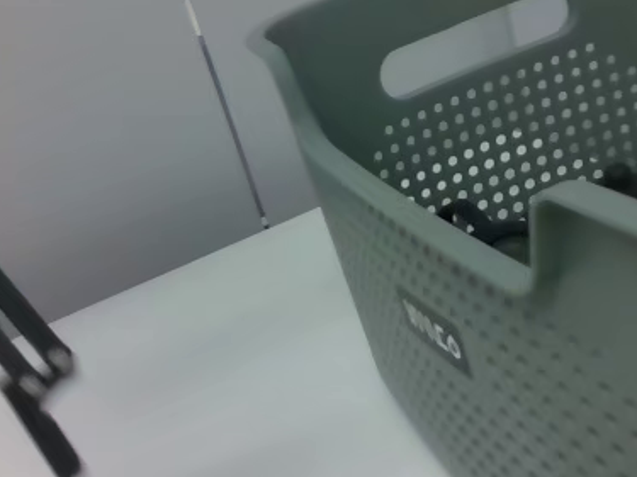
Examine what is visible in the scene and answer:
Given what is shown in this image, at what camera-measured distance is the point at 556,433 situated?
0.307m

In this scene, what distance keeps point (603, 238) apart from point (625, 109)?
0.350 metres

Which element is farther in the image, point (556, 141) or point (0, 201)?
point (0, 201)

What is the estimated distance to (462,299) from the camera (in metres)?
0.328

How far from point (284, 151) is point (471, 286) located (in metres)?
0.537

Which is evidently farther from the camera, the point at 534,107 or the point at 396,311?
the point at 534,107

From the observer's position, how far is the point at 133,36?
2.533 ft

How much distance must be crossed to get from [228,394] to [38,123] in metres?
0.314

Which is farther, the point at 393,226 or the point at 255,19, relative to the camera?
the point at 255,19

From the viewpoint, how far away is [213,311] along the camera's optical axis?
0.663m

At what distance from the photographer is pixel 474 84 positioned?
529 millimetres

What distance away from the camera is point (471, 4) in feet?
1.676

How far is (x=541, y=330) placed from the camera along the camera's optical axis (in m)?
0.284

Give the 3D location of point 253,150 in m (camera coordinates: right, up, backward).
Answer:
(-0.052, 0.071, -0.833)

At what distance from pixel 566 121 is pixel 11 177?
17.19 inches

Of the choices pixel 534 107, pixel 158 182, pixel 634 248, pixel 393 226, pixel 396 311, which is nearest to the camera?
pixel 634 248

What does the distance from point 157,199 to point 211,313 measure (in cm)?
19.0

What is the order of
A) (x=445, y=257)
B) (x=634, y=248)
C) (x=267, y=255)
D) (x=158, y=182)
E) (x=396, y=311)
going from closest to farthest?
(x=634, y=248)
(x=445, y=257)
(x=396, y=311)
(x=267, y=255)
(x=158, y=182)

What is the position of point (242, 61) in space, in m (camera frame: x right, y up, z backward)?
(-0.059, 0.137, -0.802)

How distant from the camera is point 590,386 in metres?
0.272

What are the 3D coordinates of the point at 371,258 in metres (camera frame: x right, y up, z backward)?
(0.022, -0.008, -0.422)

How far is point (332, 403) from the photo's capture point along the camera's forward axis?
20.96 inches

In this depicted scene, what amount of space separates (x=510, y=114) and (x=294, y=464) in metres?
0.213
